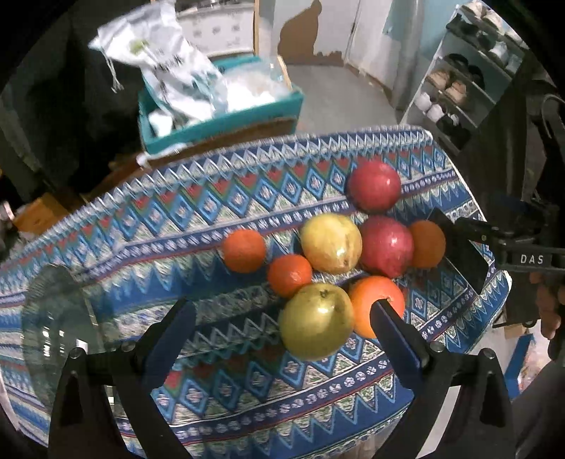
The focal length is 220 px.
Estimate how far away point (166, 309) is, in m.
0.19
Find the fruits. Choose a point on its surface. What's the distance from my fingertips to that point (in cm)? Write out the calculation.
Where the fingertips would meet: at (280, 294), depth ≈ 13.1 cm
Fruits: at (332, 244), depth ≈ 19.6 cm
Forward = object depth - fingertip depth = 19.6 - 13.1 = 6.5 cm
Right of the fingertips ≈ 4.8 cm
Down from the fingertips ≈ -2.9 cm
Total distance = √(forward² + right² + down²) = √(6.5² + 4.8² + (-2.9)²) = 8.6 cm
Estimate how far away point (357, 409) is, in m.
0.17
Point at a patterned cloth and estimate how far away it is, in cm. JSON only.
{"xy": [219, 198], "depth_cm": 26.1}
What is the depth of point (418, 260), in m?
0.23
